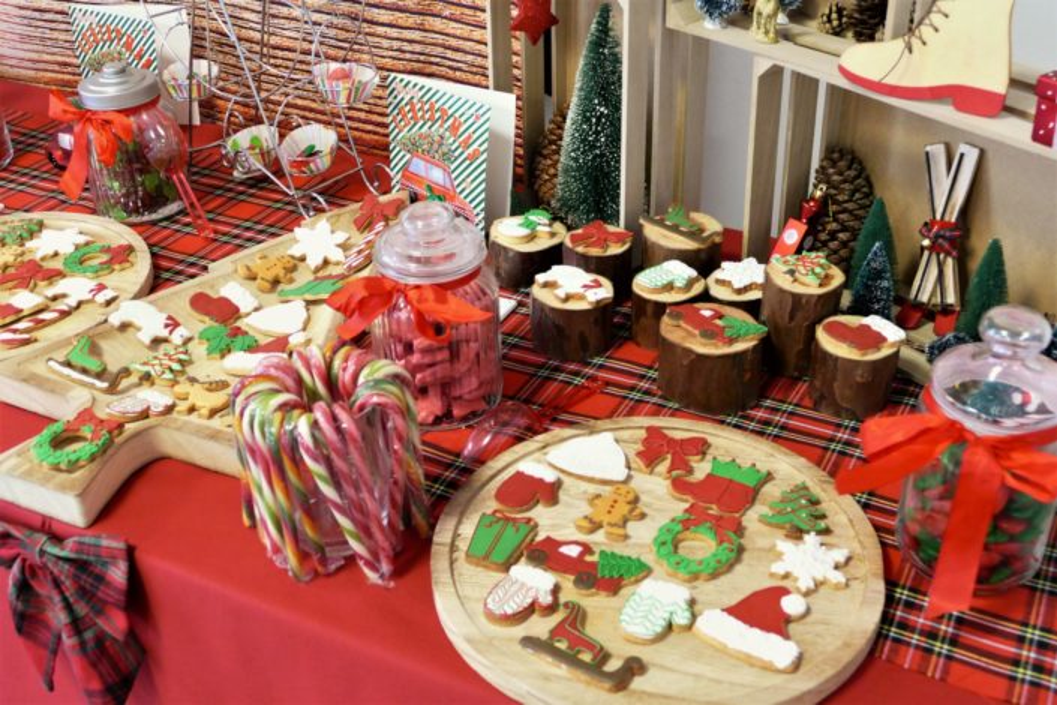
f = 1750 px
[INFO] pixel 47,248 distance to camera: 1.60 metres
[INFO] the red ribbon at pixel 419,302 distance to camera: 1.31 metres
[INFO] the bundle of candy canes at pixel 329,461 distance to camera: 1.20 metres
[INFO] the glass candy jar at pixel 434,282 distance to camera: 1.32 metres
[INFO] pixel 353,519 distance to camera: 1.22 metres
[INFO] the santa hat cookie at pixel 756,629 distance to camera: 1.18 metres
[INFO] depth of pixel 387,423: 1.23 metres
